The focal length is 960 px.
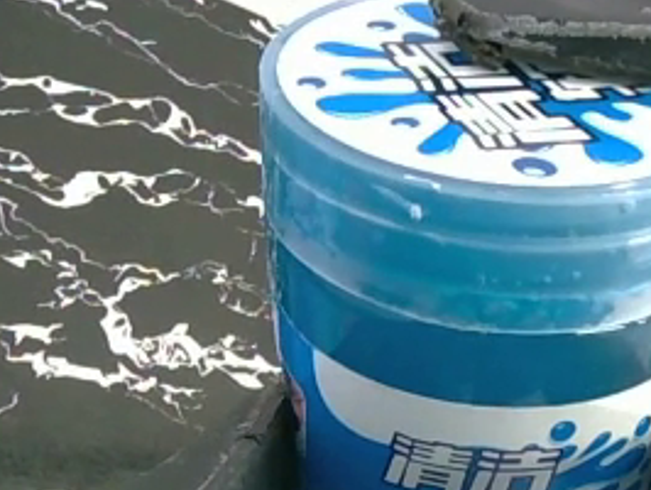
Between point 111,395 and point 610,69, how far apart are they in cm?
37.9

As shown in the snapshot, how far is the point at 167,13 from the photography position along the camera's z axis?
1.995 feet

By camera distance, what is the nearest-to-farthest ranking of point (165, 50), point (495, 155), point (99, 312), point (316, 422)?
point (495, 155) < point (316, 422) < point (99, 312) < point (165, 50)

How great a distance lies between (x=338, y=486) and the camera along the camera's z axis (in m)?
0.134

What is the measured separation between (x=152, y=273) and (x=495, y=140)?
0.416 m

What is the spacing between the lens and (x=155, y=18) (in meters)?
0.601

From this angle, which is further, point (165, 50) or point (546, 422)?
point (165, 50)

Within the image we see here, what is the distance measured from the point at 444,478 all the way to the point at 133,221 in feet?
1.359

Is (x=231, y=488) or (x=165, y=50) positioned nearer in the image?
(x=231, y=488)

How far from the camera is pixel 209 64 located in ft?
1.982

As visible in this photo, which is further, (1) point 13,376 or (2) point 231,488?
(1) point 13,376

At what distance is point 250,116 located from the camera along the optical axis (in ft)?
1.971

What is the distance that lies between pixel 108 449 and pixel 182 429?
0.037m

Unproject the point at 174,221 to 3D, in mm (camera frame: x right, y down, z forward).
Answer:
(-78, -12, 531)

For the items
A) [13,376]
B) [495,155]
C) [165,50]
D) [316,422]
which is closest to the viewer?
[495,155]

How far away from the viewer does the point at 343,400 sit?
0.124 metres

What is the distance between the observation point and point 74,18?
567 mm

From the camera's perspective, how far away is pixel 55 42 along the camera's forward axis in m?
0.551

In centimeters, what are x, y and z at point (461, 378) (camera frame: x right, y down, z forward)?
(1.6, 1.6, 11.2)

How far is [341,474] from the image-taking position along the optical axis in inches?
5.19

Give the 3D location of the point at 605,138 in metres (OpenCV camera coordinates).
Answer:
(0.032, -0.012, 0.107)

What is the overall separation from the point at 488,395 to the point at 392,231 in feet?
0.079
